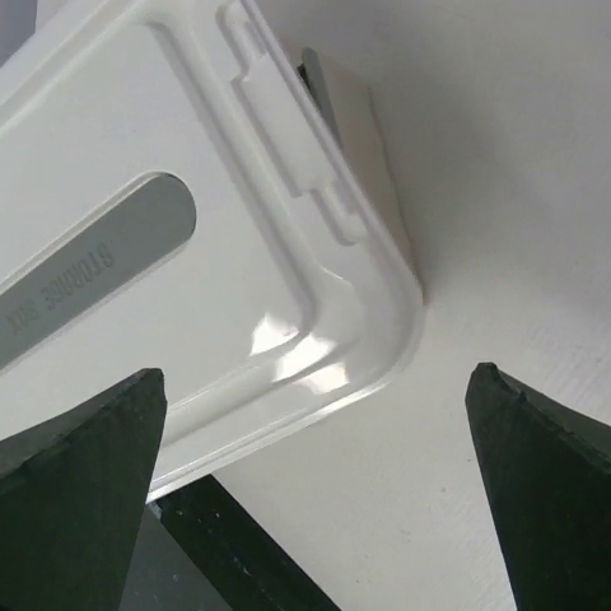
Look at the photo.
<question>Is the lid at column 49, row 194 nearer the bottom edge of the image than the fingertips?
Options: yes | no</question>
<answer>no</answer>
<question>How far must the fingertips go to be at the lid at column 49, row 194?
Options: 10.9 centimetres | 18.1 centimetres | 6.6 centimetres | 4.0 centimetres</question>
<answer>18.1 centimetres</answer>
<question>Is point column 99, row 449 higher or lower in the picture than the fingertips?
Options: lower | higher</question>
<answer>lower</answer>
